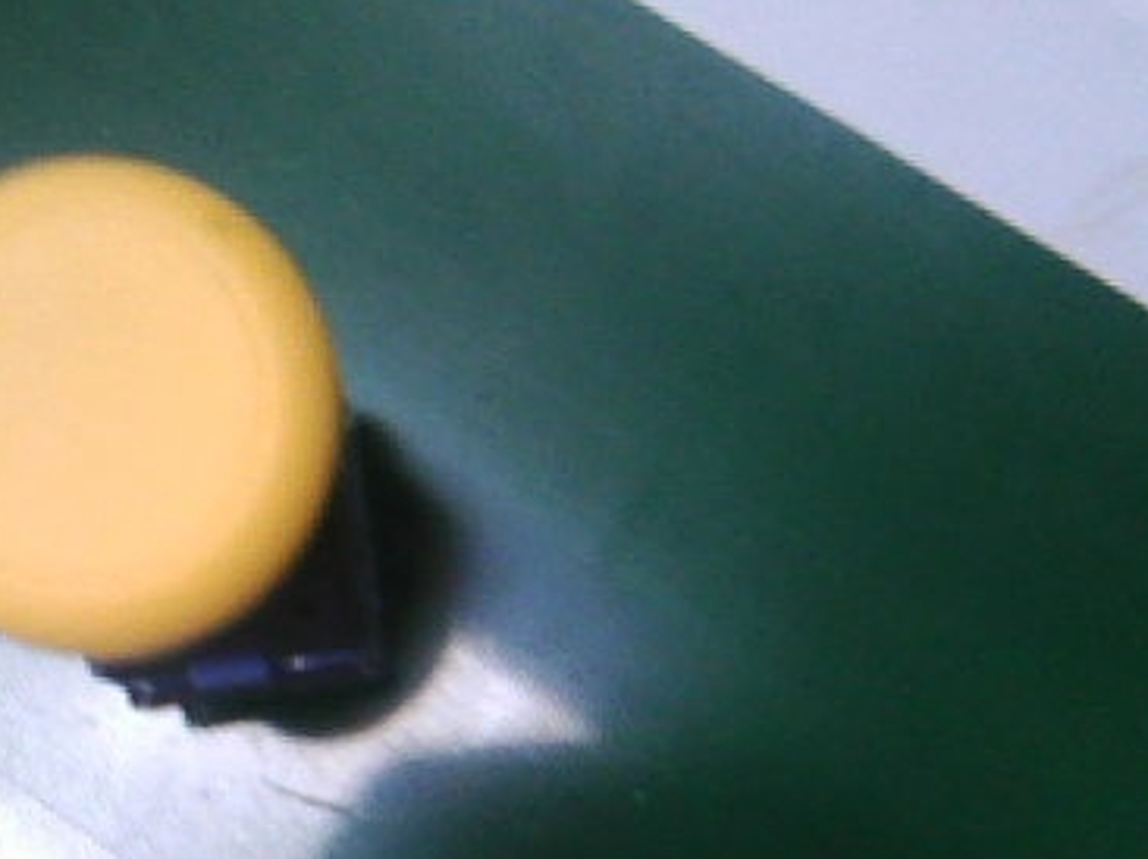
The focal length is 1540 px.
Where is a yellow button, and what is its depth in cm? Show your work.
Location: (101, 393)
Endpoints: (41, 644), (161, 166)
Apparent size = √((161 - 41)² + (644 - 166)²) = 493 px
Real size ≈ 3.8 cm
Depth = focal length × real size / apparent size = 1540 × 3.8 / 493 = 11.9 cm
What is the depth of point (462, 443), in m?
0.192
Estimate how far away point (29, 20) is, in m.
0.200
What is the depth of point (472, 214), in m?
0.194
